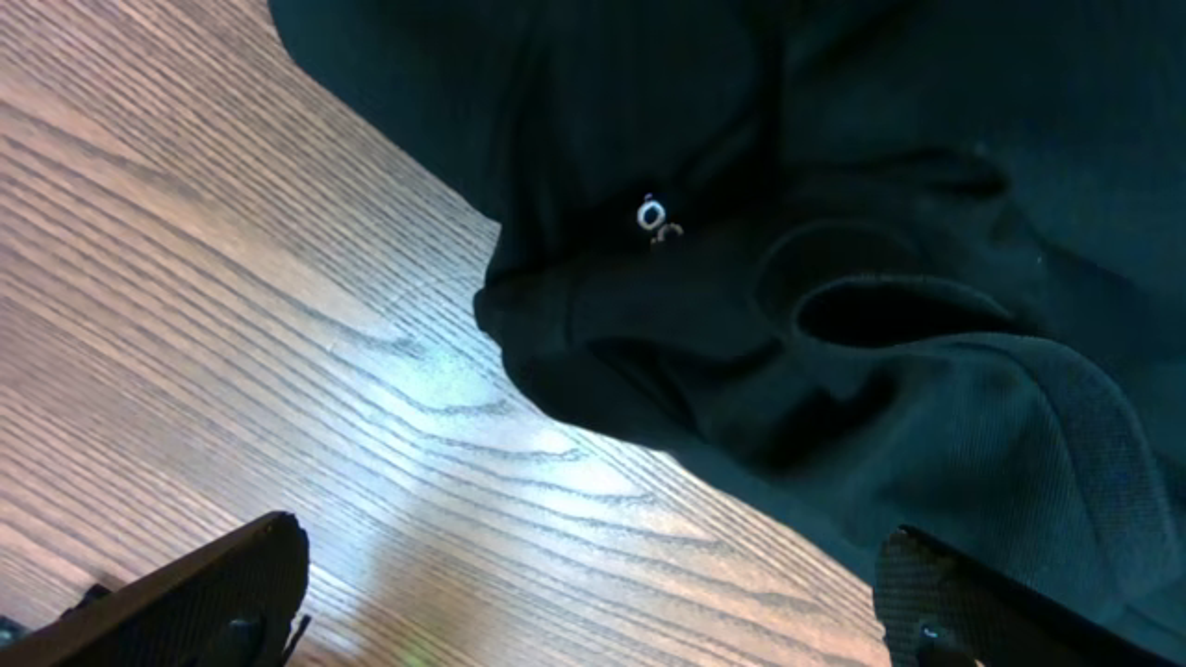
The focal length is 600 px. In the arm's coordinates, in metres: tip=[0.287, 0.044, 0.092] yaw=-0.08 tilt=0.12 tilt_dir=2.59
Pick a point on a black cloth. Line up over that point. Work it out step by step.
Black cloth: pixel (892, 349)
Spot straight below the gripper: (625, 333)
Gap right in the picture: about 0.073 m
Gap up in the picture: about 0.002 m
Picture right, in the arm's axes = (cos(yaw), sin(yaw)) = (cos(-0.08), sin(-0.08)) = (0.997, -0.080)
Picture up, in the arm's axes = (-sin(yaw), cos(yaw)) = (0.080, 0.997)
Move = gap right * picture right + gap up * picture up = 0.073 * (0.997, -0.080) + 0.002 * (0.080, 0.997) = (0.073, -0.004) m
New position = tip + move = (0.287, 0.044) + (0.073, -0.004) = (0.360, 0.040) m
Length of the move = sqrt(0.073^2 + (-0.004)^2) = 0.073 m
Lined up to begin with (within 0.02 m)? 0.073 >= 0.02, so no
